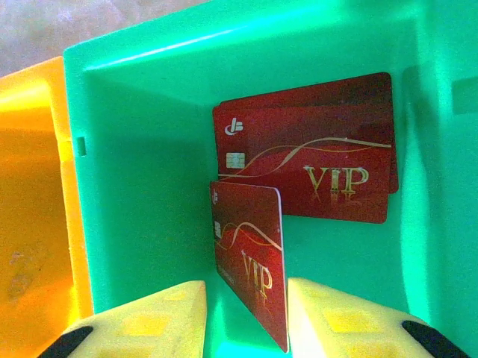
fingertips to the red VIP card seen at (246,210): 0.043 metres
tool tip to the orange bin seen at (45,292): 0.177 metres
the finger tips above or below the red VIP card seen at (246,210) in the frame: below
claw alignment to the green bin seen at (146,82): left 0.038 metres; up 0.059 metres
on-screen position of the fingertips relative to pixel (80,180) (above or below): below
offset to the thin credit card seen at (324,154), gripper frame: right 0.038 metres; up 0.025 metres; forward 0.061 metres
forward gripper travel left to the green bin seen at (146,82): 0.047 metres
